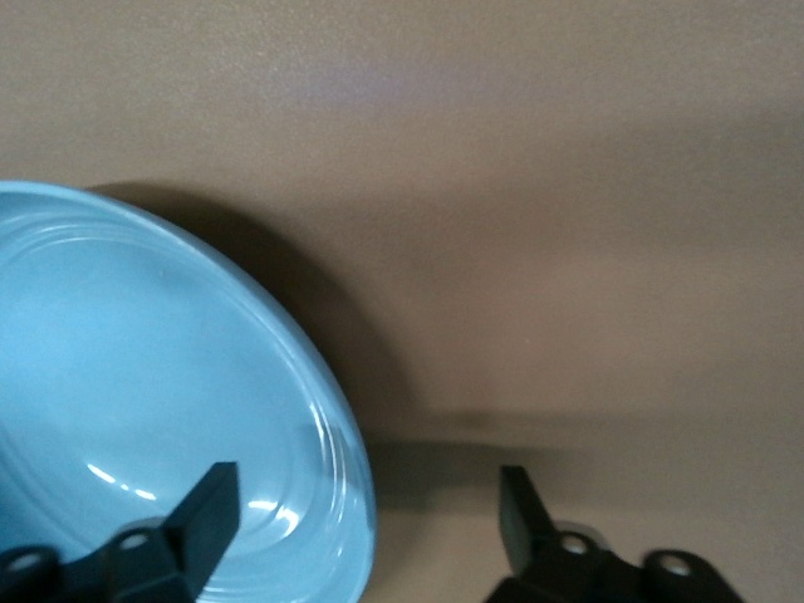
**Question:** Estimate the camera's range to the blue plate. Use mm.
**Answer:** 178 mm.

